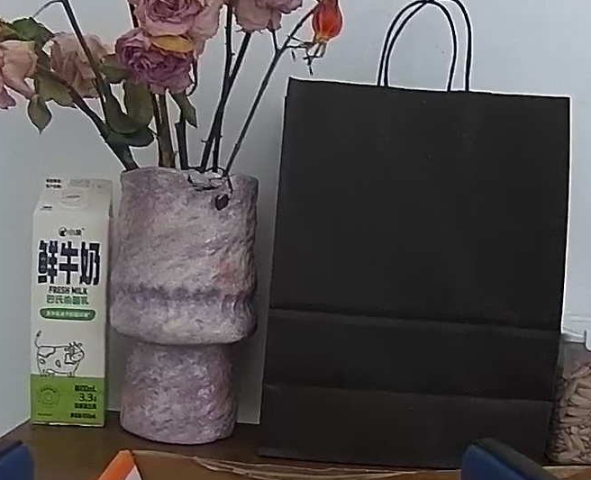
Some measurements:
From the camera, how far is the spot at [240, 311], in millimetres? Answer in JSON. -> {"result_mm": 585}
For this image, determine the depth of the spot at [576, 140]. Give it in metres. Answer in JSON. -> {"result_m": 0.659}
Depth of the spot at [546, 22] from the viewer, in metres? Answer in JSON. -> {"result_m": 0.658}
